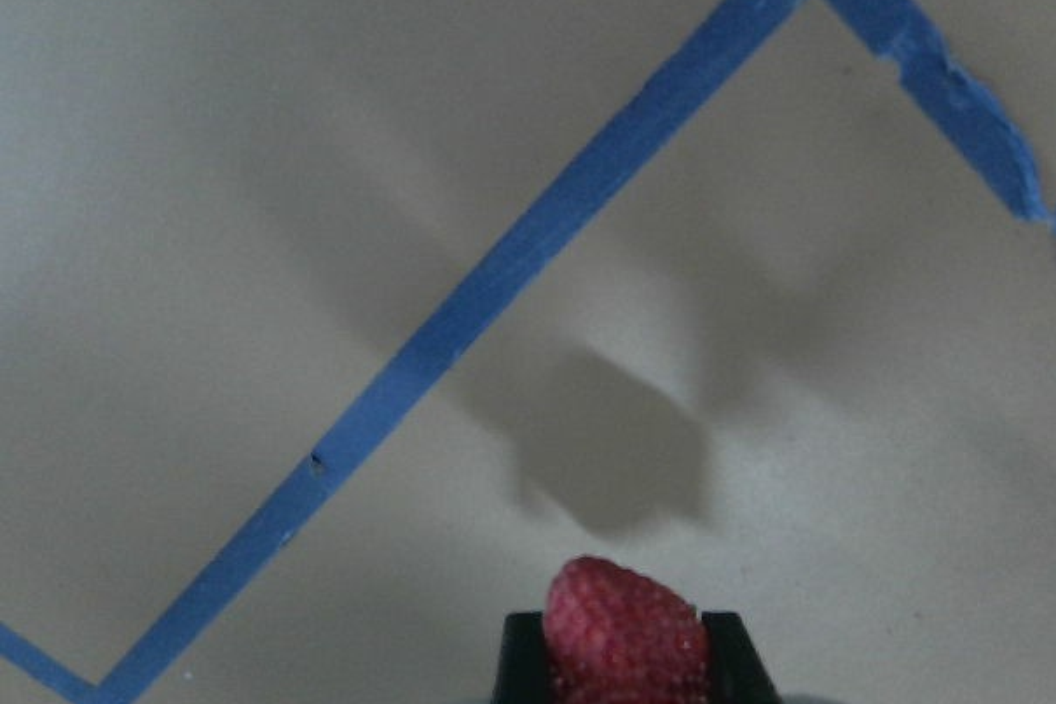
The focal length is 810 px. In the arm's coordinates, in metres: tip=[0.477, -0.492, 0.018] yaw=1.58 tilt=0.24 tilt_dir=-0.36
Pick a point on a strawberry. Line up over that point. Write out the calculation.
Strawberry: pixel (625, 640)
Spot straight below the gripper: (622, 663)
Error right in the image ≈ 0.001 m
Error up in the image ≈ 0.019 m
Image right, in the arm's axes = (cos(yaw), sin(yaw)) = (cos(1.58), sin(1.58)) = (-0.009, 1.000)
Image up, in the arm's axes = (-sin(yaw), cos(yaw)) = (-1.000, -0.009)
Move = error right * image right + error up * image up = 0.001 * (-0.009, 1.000) + 0.019 * (-1.000, -0.009) = (-0.019, 0.001) m
Goal = tip + move = (0.477, -0.492) + (-0.019, 0.001) = (0.458, -0.491) m
Length of the move = sqrt((-0.019)^2 + 0.001^2) = 0.019 m
Lined up already (within 0.02 m)? 0.019 < 0.02, so yes
